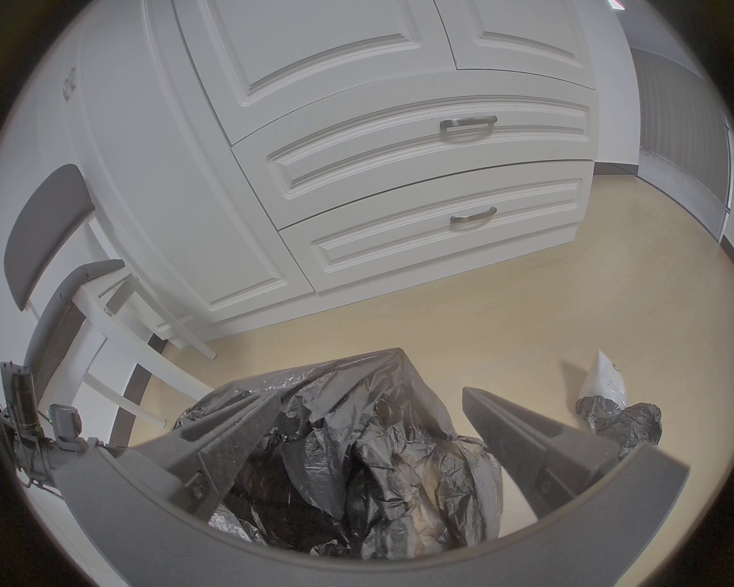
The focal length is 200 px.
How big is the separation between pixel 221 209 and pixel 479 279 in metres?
0.614

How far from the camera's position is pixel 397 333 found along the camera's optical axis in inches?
17.22

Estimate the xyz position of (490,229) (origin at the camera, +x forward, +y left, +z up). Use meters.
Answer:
(0.402, -0.286, 0.149)

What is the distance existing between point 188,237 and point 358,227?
1.304 ft

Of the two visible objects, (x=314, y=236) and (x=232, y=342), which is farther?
(x=232, y=342)

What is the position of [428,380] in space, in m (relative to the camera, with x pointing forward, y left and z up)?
(0.343, -0.114, -0.160)

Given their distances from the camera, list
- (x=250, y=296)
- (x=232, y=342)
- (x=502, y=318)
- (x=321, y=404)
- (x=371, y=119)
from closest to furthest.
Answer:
(x=321, y=404) → (x=371, y=119) → (x=502, y=318) → (x=250, y=296) → (x=232, y=342)

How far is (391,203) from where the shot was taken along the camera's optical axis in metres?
0.356

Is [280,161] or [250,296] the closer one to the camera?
[280,161]

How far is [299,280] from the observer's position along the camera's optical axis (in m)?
0.467

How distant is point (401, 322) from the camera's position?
45.7 centimetres

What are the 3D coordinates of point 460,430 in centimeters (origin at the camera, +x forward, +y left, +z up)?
(26.6, -15.2, -22.3)

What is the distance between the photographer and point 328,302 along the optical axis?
53.4cm

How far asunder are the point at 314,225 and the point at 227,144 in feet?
0.733

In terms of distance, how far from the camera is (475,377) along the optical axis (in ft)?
1.033

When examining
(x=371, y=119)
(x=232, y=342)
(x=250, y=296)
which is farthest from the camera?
(x=232, y=342)

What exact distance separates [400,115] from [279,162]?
0.708 feet

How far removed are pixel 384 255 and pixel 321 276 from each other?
0.510ft

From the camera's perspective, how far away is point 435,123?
10.02 inches

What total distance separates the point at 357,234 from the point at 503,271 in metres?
0.389

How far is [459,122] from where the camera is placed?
24.9cm

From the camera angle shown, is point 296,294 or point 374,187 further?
point 296,294

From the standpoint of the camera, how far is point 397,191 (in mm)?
340
